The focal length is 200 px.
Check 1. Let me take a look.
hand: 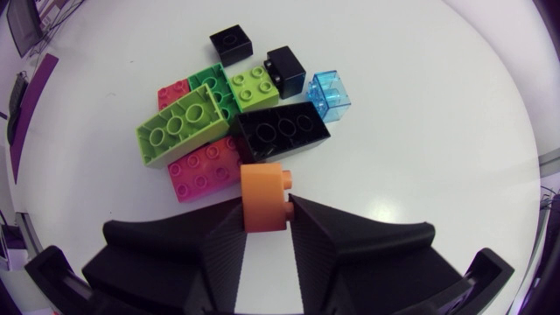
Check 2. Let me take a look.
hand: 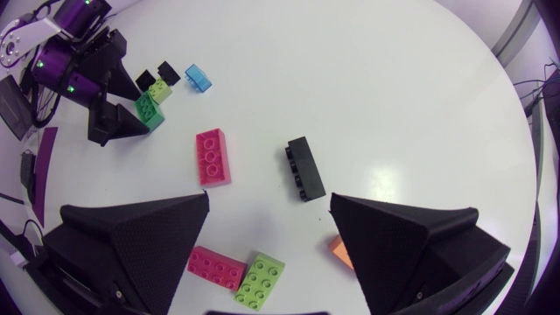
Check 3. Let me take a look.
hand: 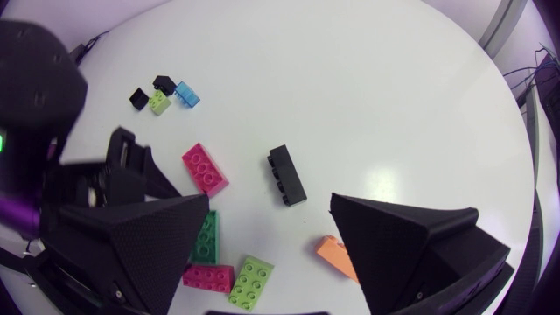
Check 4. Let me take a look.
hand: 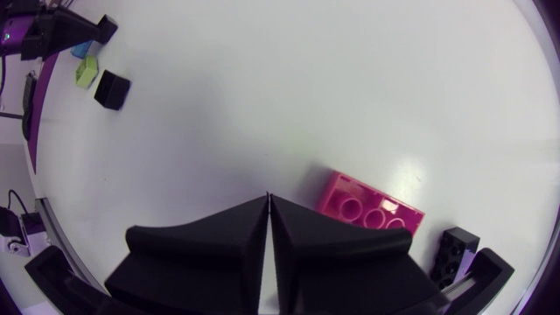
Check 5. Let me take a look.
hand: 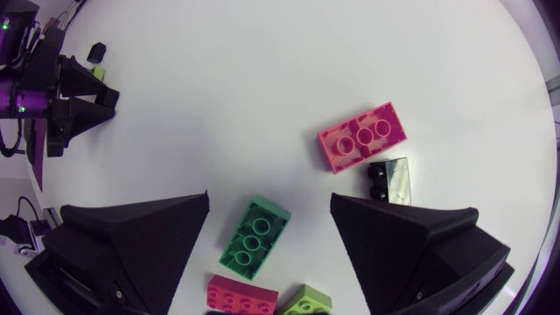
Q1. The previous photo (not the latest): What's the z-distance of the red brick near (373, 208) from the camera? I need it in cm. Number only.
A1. 10

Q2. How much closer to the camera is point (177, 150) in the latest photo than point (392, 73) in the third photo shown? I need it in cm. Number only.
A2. 9

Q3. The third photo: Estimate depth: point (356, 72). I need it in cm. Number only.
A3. 27

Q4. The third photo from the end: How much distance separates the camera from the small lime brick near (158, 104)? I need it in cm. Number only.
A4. 29

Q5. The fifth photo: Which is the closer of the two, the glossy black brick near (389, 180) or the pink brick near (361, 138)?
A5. glossy black brick

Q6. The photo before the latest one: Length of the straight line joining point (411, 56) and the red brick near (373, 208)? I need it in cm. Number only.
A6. 12

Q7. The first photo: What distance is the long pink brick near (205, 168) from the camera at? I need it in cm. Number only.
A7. 13

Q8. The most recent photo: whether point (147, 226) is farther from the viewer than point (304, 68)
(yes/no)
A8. no

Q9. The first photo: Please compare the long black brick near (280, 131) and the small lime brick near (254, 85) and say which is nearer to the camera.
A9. long black brick

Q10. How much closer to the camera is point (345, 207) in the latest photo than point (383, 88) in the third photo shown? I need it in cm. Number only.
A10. 16

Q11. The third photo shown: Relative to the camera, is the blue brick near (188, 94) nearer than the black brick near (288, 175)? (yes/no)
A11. no

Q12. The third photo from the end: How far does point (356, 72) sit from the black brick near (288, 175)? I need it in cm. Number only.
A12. 20

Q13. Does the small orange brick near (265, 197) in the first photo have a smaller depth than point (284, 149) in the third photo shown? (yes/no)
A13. yes

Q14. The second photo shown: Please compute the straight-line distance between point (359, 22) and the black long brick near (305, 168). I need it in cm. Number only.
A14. 29

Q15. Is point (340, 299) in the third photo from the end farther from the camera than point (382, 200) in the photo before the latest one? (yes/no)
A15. yes

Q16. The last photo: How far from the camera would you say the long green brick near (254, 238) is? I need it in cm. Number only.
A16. 14

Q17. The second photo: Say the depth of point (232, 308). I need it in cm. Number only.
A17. 18

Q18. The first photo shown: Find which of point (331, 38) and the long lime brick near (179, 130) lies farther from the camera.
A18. point (331, 38)

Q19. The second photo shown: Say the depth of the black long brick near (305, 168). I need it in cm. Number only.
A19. 19

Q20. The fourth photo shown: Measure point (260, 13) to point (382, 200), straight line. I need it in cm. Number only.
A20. 16

